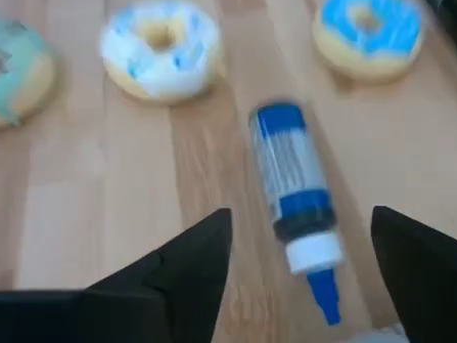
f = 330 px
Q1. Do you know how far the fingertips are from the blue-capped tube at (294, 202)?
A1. Approx. 5.9 cm

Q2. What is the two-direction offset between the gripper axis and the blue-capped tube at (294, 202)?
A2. Left 0.1 cm / down 2.1 cm

